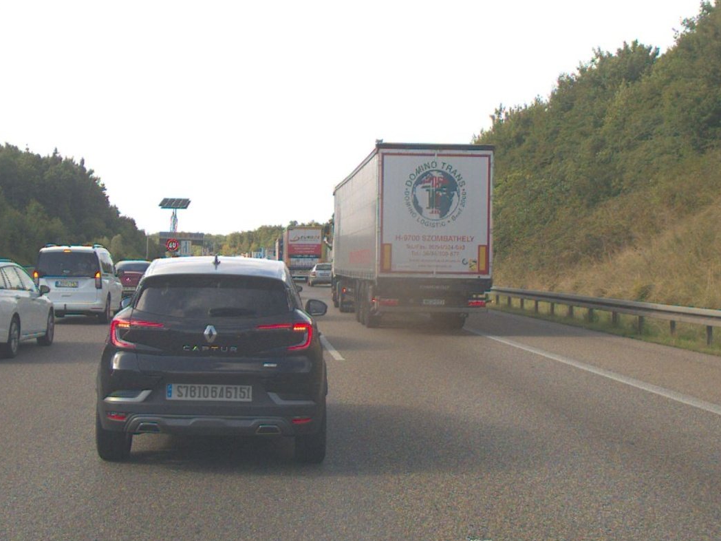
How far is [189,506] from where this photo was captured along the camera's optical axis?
25.1 feet

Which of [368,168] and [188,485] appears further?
[368,168]

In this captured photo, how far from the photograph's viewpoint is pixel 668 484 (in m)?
8.21

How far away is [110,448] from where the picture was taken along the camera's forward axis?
8.13 metres

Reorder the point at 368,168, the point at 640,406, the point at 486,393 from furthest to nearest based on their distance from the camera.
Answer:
the point at 368,168
the point at 486,393
the point at 640,406

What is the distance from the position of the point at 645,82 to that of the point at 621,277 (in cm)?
3348

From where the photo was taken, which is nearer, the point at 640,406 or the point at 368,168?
the point at 640,406

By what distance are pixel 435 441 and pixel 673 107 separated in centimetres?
5184

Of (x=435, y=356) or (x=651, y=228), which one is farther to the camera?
(x=651, y=228)

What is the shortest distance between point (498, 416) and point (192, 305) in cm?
457

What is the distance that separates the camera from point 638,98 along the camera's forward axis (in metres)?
68.1

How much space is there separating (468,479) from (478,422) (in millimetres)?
3052

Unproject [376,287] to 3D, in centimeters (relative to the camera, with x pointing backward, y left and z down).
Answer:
(-2589, -37, 38)

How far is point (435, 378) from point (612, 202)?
38.8 m

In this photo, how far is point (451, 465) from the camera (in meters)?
8.76

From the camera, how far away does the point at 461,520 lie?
685cm

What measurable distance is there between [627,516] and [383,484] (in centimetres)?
169

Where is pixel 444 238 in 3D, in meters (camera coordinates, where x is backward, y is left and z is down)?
(-24.18, -1.80, -0.66)

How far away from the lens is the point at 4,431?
9800mm

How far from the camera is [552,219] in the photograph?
60414mm

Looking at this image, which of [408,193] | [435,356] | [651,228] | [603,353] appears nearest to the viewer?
[435,356]

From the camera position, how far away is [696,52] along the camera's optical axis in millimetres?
58284

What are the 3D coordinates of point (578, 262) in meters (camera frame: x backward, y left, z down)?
(-46.08, -8.88, -0.31)
